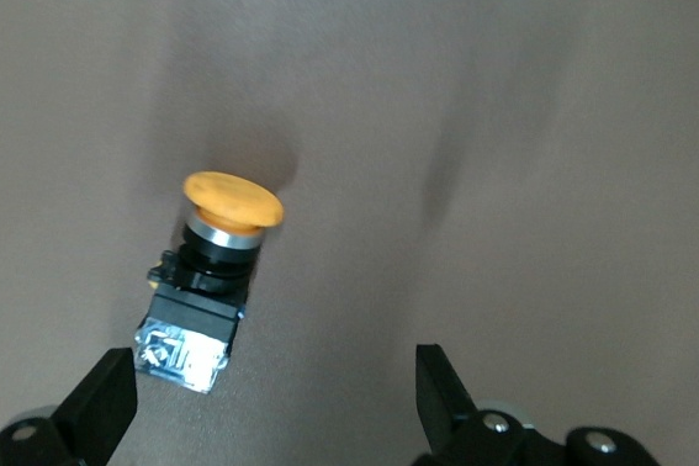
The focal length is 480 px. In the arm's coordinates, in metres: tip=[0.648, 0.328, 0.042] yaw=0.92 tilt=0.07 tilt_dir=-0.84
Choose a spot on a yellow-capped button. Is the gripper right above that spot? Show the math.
Yellow-capped button: at (212, 268)
Where the gripper would land: (282, 301)
Offset right in the image ~ -0.024 m
Offset up in the image ~ 0.026 m
Image right, in the arm's axes = (cos(yaw), sin(yaw)) = (cos(0.92), sin(0.92)) = (0.606, 0.796)
Image up, in the arm's axes = (-sin(yaw), cos(yaw)) = (-0.796, 0.606)
Move = offset right * image right + offset up * image up = -0.024 * (0.606, 0.796) + 0.026 * (-0.796, 0.606) = (-0.035, -0.003) m
Goal = tip + move = (0.648, 0.328) + (-0.035, -0.003) = (0.613, 0.325) m
Distance to move = sqrt((-0.035)**2 + (-0.003)**2) = 0.035 m
Lined up (within 0.02 m)? 0.035 >= 0.02, so no
